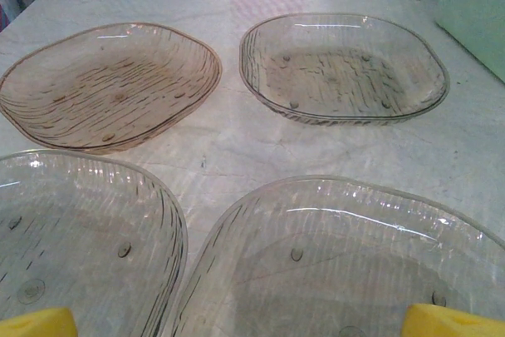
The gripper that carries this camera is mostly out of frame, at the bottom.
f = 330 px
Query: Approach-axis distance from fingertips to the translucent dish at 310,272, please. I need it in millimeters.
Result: 57 millimeters more.
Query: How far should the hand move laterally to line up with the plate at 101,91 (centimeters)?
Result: Approximately 10.2 centimeters to the left.
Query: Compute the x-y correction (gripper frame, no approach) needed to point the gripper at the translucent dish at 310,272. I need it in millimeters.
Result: Go 36 millimeters to the right and 27 millimeters down.
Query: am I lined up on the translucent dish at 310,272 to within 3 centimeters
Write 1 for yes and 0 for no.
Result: 0
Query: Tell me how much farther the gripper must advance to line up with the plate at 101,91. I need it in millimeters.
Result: Close to 194 millimeters.
